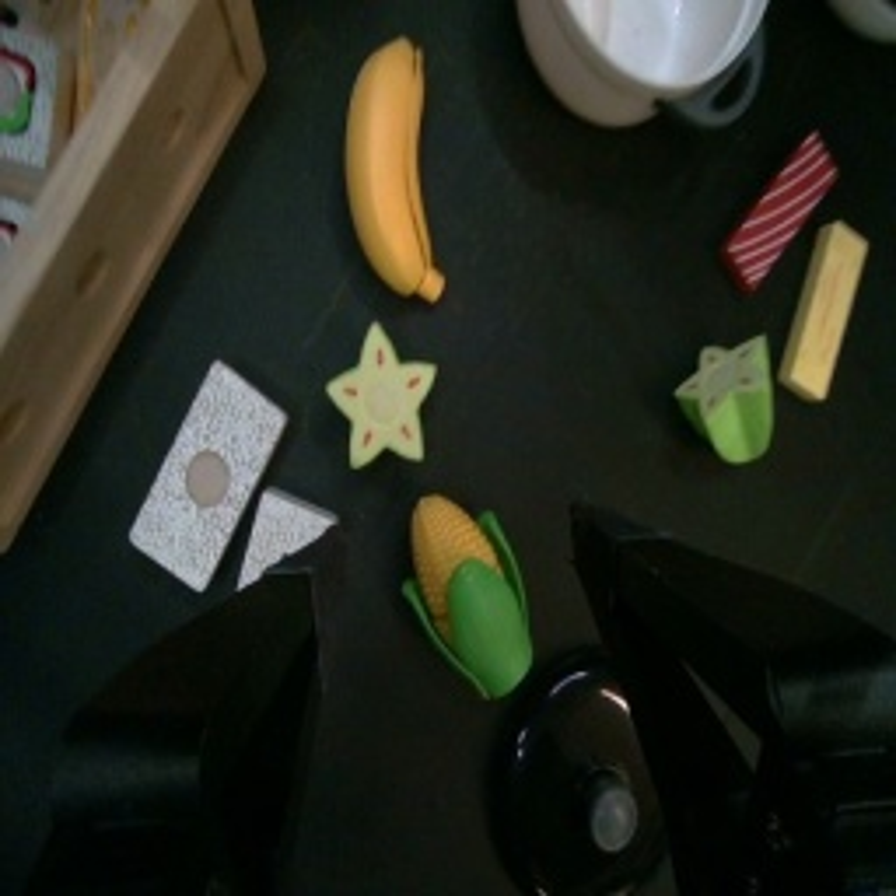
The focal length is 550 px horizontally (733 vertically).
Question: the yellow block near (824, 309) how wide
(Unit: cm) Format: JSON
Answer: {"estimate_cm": 3.0}

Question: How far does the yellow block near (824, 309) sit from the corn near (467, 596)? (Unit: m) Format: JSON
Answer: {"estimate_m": 0.247}

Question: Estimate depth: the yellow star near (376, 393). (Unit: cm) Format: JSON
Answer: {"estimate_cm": 24.3}

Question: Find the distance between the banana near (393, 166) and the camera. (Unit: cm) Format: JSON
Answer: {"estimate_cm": 24.2}

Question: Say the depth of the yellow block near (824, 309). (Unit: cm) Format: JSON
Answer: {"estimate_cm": 31.2}

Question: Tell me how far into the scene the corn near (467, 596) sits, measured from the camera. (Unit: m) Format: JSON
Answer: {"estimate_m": 0.244}

